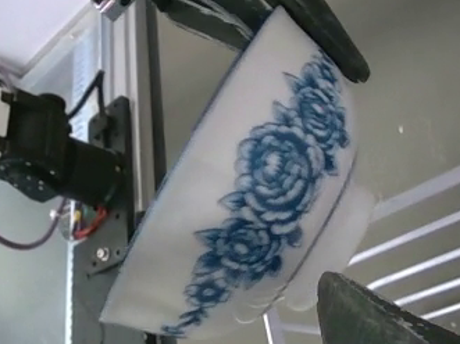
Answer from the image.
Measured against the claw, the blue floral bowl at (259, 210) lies right.
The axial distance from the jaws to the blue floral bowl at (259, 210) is 0.9 cm.
